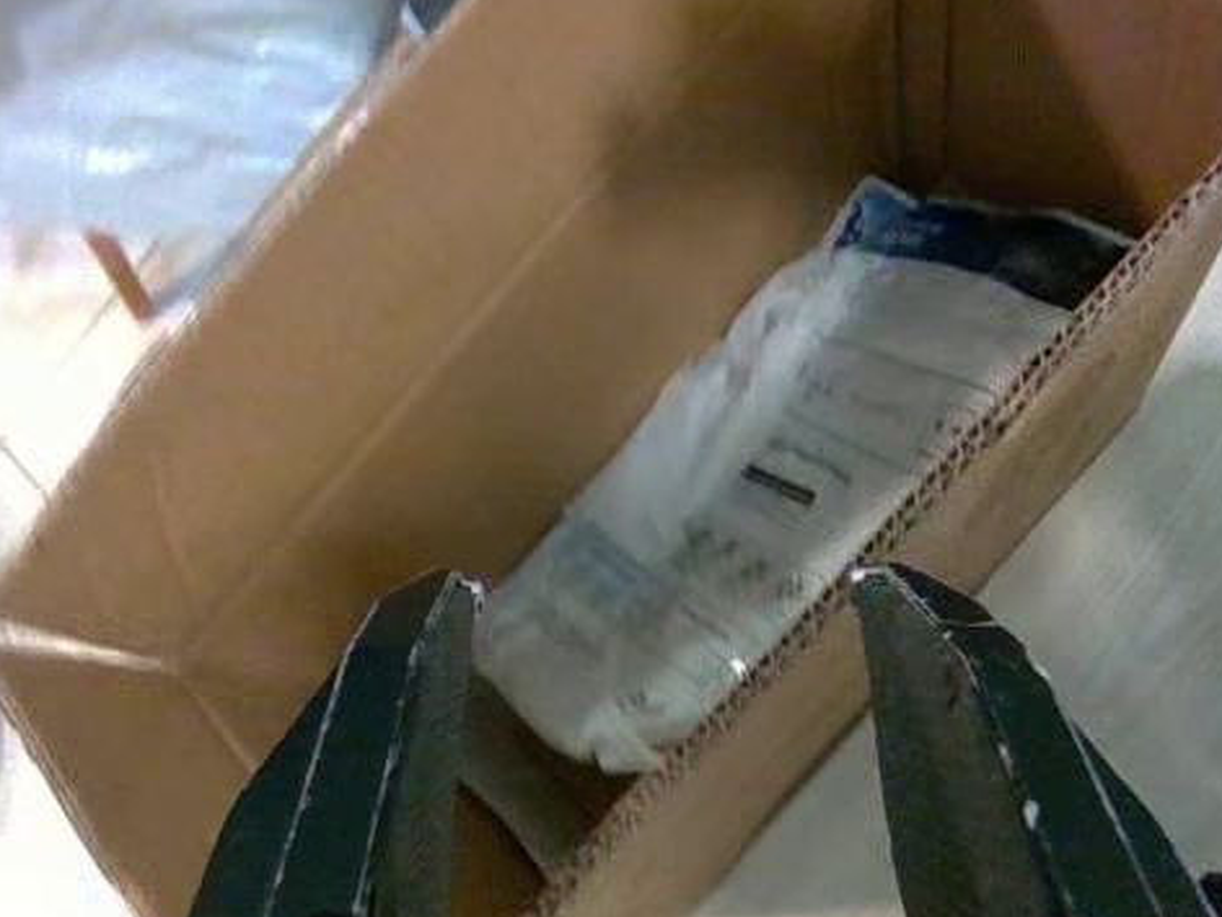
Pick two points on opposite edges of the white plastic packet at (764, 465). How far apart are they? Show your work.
True size ≈ 33.7 cm
Endpoints: (533, 723), (993, 211)
Size in the image = √((993 − 533)² + (723 − 211)²) = 688 px
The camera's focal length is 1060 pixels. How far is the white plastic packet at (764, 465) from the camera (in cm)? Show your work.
Depth = focal length × true size / size in the image = 1060 × 33.7 / 688 = 51.9 cm
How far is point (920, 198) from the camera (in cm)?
58.8
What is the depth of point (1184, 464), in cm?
61.4
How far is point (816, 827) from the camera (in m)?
0.624
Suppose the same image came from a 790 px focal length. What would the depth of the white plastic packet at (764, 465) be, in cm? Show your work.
Depth = focal length × true size / size in the image = 790 × 33.7 / 688 = 38.7 cm
